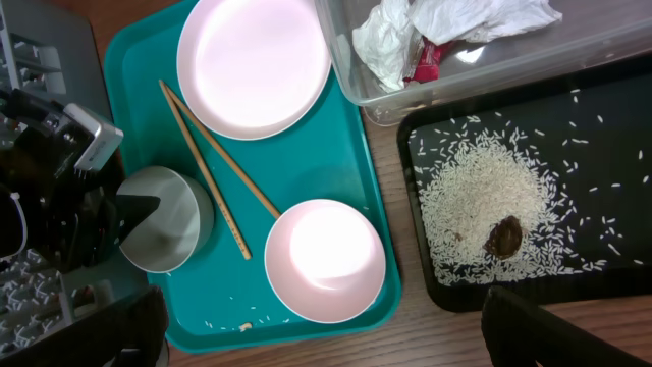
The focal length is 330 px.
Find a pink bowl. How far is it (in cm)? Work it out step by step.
Location: (324, 251)
Edge pixels: (325, 200), (325, 322)
Span in the image = 322 - 200 = 122 px
True span: about 11.8 cm
Distance = focal length * true span / span in the image = 330 * 11.8 / 122 = 31.9 cm
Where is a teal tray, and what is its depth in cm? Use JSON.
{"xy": [307, 164], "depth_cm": 36.6}
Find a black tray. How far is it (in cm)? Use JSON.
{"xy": [537, 105], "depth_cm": 30.5}
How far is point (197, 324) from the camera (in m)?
0.408
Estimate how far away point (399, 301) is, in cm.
33.2
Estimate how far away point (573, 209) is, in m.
0.299
